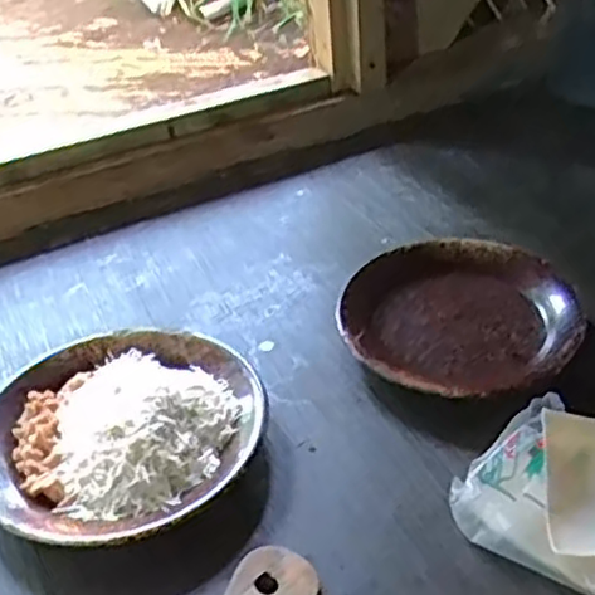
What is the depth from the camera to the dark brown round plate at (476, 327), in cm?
63.9
